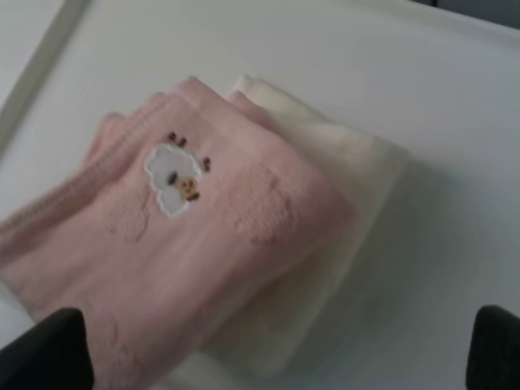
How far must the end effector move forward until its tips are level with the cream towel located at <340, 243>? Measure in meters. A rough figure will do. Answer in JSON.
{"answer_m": 0.13}

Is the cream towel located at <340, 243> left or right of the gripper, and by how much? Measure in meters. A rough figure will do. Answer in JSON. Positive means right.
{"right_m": 0.04}

